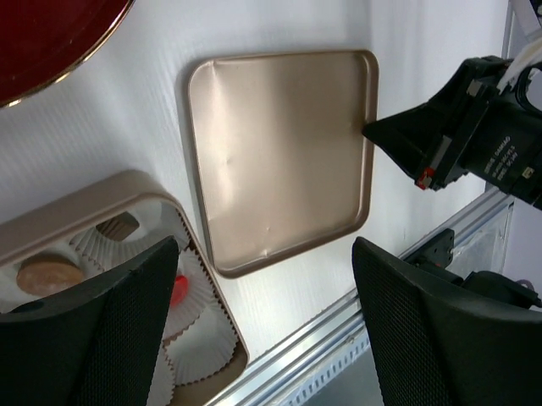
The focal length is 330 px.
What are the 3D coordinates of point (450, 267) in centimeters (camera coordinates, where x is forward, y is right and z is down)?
(55.4, 29.9, 10.6)

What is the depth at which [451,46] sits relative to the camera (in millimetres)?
384

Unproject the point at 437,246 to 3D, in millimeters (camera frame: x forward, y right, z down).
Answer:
(498, 249, 63)

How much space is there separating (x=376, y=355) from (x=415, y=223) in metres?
0.38

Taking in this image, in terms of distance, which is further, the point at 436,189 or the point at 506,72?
the point at 436,189

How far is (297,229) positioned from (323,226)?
0.04 m

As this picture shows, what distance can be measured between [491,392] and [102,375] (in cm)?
8.6

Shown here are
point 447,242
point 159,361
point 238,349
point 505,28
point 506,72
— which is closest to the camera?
point 506,72

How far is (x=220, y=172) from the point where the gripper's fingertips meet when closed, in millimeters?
135

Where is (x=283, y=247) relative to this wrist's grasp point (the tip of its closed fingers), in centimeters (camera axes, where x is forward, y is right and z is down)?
(18.7, 1.5, 2.5)

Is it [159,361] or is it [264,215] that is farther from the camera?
[264,215]

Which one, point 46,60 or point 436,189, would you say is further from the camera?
point 436,189

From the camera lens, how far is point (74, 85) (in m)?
0.20

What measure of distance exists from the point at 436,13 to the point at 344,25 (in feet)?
0.44

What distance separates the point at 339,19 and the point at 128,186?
226mm

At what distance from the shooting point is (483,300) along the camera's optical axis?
80mm

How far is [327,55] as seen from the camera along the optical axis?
0.955 feet

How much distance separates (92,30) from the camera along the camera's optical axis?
0.600 ft

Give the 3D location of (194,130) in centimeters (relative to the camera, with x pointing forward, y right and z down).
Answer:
(24.7, -5.8, -5.5)

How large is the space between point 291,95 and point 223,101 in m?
0.06

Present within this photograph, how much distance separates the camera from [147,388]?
0.372 feet

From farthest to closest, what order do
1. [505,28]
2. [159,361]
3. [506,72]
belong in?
[505,28]
[159,361]
[506,72]

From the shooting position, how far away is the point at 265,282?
0.34 metres

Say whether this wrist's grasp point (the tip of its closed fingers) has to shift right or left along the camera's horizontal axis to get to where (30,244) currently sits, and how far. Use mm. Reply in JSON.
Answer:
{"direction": "left", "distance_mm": 120}

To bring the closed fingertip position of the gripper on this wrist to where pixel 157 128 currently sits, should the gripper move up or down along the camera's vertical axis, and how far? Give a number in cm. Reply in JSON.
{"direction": "up", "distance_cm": 7.2}

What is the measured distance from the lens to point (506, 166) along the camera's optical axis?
22.6 cm

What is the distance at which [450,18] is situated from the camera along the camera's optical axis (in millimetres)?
366
